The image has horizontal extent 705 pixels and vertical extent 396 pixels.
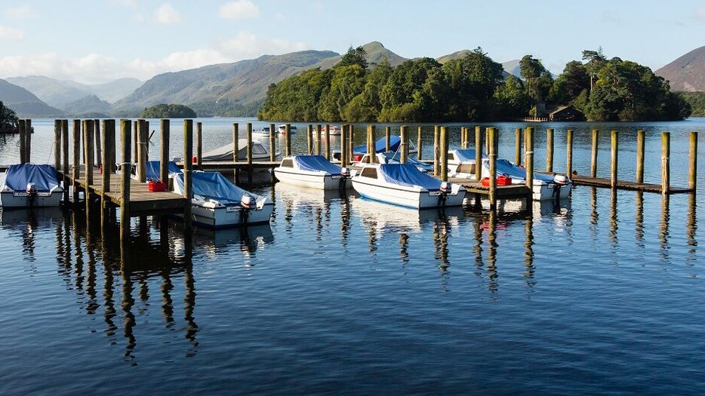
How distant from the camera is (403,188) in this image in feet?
132

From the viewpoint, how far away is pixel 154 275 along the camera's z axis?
25.0 m

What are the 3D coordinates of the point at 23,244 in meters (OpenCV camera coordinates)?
(-13.32, 1.90, 30.31)

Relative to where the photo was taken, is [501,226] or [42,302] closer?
[42,302]

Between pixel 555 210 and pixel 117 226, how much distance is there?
22146 millimetres

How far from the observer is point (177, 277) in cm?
2477

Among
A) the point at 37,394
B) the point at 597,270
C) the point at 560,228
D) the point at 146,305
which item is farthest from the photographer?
the point at 560,228

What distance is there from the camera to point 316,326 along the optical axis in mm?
19099

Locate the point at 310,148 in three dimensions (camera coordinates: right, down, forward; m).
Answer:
(-3.43, -4.02, 61.03)

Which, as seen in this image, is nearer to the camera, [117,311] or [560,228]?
[117,311]

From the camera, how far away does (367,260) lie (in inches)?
1069

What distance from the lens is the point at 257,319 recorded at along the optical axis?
19.7 m

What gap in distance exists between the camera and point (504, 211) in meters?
39.2

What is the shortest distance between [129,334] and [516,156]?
131 feet

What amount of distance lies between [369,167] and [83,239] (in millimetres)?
17735

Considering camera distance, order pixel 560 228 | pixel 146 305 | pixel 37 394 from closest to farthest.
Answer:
pixel 37 394 < pixel 146 305 < pixel 560 228

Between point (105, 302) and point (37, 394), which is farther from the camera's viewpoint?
point (105, 302)

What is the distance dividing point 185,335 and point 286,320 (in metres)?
2.63

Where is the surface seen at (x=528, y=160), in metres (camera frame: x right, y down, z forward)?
(9.31, -1.99, 39.21)

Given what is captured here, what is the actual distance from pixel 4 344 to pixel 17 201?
22830 millimetres

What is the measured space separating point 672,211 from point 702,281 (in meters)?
15.3

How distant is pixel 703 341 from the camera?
17.8 m

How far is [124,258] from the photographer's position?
1067 inches
